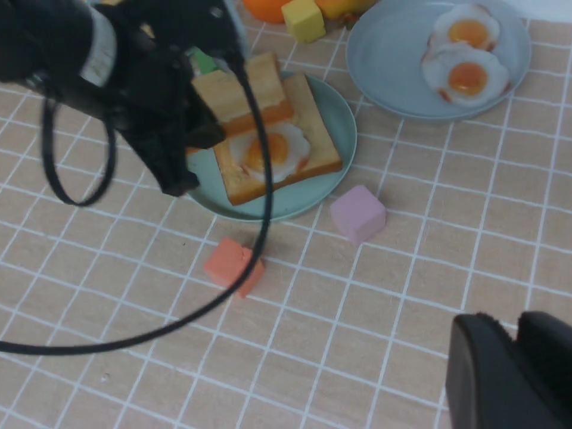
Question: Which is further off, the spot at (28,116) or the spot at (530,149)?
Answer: the spot at (28,116)

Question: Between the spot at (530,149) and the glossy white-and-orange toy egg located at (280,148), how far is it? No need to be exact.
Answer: 24 cm

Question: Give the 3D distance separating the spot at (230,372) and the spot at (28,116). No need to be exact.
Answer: 41 cm

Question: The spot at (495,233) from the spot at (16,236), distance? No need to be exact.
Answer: 47 cm

